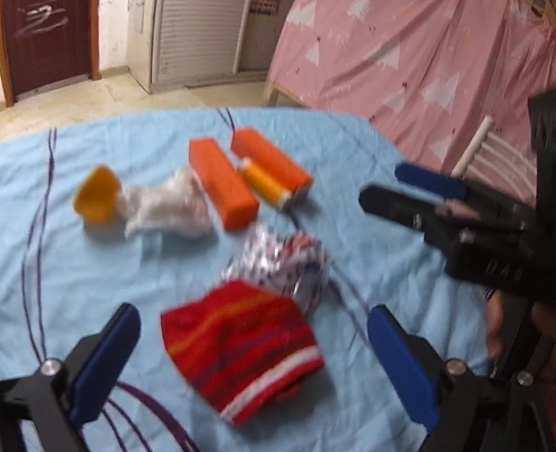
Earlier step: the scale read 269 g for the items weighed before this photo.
**i need the depth for the small orange cup at pixel column 96, row 195
A rough figure will do.**
0.16 m.

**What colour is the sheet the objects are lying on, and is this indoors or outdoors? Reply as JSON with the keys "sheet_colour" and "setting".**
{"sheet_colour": "light blue", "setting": "indoors"}

**By how much does the camera's distance to the point at column 473, row 95 exceed its distance to the orange spool at pixel column 262, row 180? A rough figure will do.**
0.75 m.

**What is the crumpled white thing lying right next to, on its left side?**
A small yellow-orange object

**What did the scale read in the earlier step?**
The scale read 269 g.

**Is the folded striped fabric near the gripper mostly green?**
No, the striped fabric is mostly red.

**How far is it from the point at column 76, row 172 over to the crumpled white tissue at pixel column 165, row 211? A rough figure will do.**
0.12 m.

